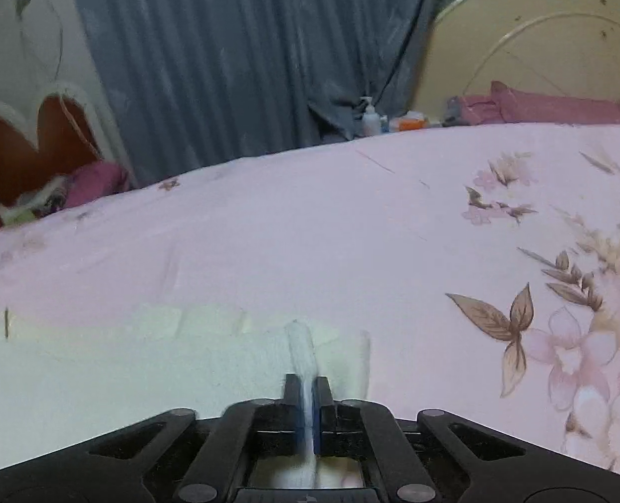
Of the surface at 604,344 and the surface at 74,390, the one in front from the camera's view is the surface at 604,344.
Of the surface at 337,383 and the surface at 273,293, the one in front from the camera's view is the surface at 337,383.
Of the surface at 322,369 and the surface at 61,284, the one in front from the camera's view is the surface at 322,369.
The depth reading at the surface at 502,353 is 6 inches.
